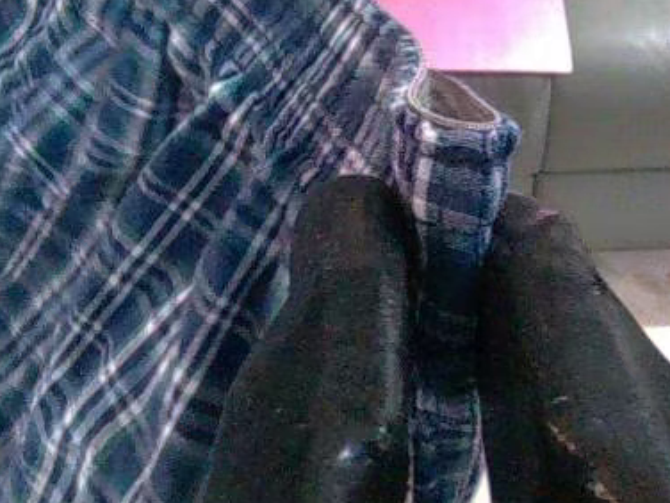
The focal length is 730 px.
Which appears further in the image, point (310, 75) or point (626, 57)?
point (626, 57)

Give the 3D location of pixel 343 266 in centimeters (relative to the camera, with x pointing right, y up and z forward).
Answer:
(0.1, -0.1, 7.5)

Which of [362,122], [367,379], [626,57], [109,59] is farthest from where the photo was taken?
[626,57]

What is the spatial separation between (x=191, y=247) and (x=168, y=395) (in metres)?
0.027

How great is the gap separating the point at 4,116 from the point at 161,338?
8.3 cm

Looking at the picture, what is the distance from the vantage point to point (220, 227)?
5.40 inches

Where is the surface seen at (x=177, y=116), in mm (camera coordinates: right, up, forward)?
(-32, 28, 150)

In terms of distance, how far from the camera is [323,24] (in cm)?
12.3

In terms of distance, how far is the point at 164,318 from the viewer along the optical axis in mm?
143

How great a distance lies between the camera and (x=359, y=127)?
0.375ft

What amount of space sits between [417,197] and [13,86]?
0.465 feet

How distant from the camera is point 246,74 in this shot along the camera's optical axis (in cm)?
13.6

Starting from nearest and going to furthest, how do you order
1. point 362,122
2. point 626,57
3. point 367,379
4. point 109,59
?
point 367,379 → point 362,122 → point 109,59 → point 626,57

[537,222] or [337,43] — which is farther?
[337,43]

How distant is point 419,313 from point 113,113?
102 mm

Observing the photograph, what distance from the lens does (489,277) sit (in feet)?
0.263

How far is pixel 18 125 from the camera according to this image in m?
0.180

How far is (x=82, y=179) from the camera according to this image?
0.169 meters

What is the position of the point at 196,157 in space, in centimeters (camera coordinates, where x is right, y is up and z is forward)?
(-2.7, 1.8, 14.2)

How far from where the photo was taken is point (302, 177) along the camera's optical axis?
12.5cm

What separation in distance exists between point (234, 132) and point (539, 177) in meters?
0.770

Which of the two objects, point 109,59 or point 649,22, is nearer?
point 109,59

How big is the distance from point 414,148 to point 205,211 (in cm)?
7.0
